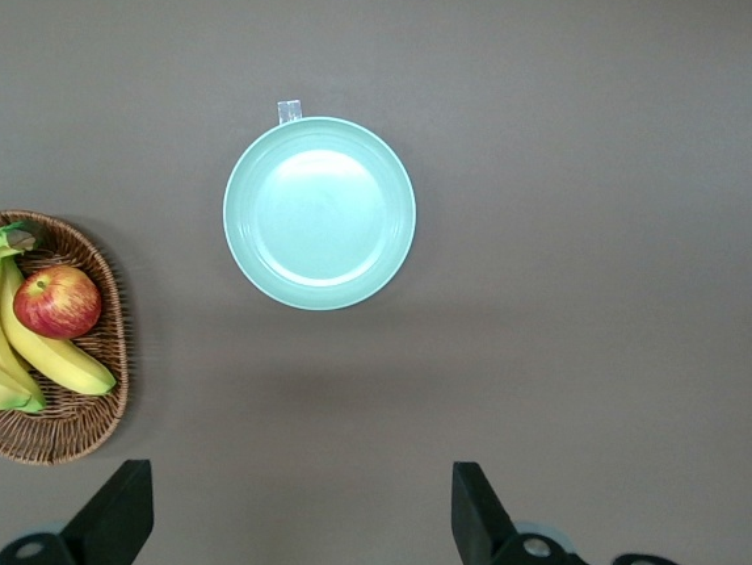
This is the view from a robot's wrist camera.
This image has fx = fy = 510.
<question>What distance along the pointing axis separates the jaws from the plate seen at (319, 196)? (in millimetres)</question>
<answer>Roughly 386 millimetres ahead of the tips.</answer>
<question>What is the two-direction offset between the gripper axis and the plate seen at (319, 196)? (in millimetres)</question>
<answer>Go 8 millimetres left and 117 millimetres up.</answer>
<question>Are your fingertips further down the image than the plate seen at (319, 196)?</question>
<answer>Yes.</answer>
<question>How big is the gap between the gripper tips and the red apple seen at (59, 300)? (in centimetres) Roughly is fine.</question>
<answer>Close to 42 centimetres.</answer>
